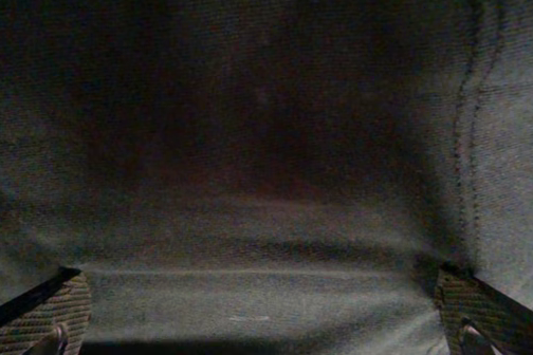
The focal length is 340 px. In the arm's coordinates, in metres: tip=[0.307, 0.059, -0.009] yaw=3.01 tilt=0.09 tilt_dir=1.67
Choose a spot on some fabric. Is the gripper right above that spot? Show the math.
Fabric: pixel (245, 142)
Spot straight below the gripper: (251, 278)
Offset right in the picture ≈ -0.002 m
Offset up in the picture ≈ 0.044 m
Picture right, in the arm's axes = (cos(yaw), sin(yaw)) = (cos(3.01), sin(3.01)) = (-0.991, 0.131)
Picture up, in the arm's axes = (-sin(yaw), cos(yaw)) = (-0.131, -0.991)
Move = offset right * picture right + offset up * picture up = -0.002 * (-0.991, 0.131) + 0.044 * (-0.131, -0.991) = (-0.004, -0.044) m
New position = tip + move = (0.307, 0.059) + (-0.004, -0.044) = (0.303, 0.015) m
Length of the move = sqrt((-0.004)^2 + (-0.044)^2) = 0.044 m
Lined up (within 0.02 m)? 0.044 >= 0.02, so no
